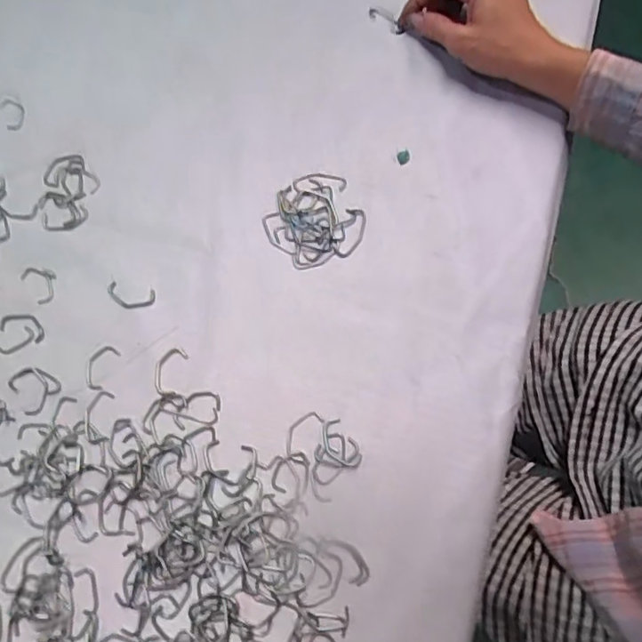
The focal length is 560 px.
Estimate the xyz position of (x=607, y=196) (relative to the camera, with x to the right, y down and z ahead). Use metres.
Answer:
(0.624, -0.272, 1.225)

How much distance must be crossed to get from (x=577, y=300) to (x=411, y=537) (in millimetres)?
1118

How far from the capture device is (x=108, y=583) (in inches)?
14.33

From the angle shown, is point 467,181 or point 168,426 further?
point 467,181

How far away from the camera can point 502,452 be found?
1.262ft

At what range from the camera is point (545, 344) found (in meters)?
0.503

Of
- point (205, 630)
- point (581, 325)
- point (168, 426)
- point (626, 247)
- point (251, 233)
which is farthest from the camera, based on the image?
point (626, 247)

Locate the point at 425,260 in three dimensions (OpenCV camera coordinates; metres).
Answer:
(0.079, -0.046, 0.428)

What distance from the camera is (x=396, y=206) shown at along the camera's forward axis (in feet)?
1.438

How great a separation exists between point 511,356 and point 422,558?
153mm

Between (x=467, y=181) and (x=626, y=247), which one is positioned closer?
(x=467, y=181)

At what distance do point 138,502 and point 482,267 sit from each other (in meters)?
0.298

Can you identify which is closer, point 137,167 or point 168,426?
point 168,426

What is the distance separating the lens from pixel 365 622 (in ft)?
1.162

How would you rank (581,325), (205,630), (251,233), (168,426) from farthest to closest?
(581,325)
(251,233)
(168,426)
(205,630)

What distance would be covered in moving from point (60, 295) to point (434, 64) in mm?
356

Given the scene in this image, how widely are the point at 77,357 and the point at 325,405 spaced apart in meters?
0.185

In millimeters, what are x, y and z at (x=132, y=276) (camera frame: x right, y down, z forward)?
(-144, -34, 430)

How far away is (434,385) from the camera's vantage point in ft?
1.311

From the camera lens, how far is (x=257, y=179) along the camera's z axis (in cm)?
44.8

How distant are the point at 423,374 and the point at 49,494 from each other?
27.0cm

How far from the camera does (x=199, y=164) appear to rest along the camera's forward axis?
457 mm

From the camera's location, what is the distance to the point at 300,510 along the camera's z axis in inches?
14.79
